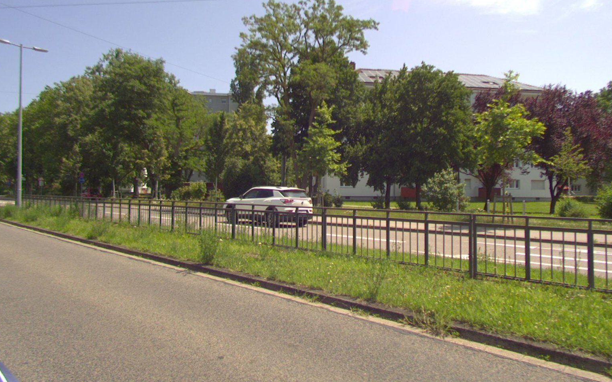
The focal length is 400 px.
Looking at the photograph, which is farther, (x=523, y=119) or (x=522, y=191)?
(x=522, y=191)

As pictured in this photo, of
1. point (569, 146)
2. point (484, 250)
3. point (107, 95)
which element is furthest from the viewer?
point (107, 95)

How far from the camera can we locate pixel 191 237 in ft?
33.9

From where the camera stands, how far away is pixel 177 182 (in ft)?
145

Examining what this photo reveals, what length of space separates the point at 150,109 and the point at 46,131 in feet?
84.7

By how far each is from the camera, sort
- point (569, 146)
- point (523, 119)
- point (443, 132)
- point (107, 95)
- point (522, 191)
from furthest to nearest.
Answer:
point (522, 191)
point (107, 95)
point (569, 146)
point (443, 132)
point (523, 119)

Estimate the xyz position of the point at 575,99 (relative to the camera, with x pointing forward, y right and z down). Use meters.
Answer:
(31.14, 21.62, -7.11)

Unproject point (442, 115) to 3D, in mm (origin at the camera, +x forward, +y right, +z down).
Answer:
(25178, 8760, -4693)

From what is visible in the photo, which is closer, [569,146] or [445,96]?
[445,96]

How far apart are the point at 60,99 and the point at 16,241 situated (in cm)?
5749

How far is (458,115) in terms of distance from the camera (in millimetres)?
24965

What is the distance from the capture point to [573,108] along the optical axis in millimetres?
28889

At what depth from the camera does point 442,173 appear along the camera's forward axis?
2320 cm

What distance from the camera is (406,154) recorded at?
2614 centimetres

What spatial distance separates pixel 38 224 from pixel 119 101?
102 feet

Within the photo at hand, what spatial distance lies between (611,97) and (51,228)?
70.8 metres

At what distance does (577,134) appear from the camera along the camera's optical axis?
2836 cm

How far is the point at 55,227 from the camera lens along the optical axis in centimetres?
1359

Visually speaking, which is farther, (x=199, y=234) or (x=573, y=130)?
(x=573, y=130)

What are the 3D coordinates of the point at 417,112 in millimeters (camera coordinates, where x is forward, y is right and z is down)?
(29527, 8372, -5741)

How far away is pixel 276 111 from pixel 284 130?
1.41m

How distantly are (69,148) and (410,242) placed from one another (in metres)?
56.6

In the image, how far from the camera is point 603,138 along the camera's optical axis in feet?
93.2
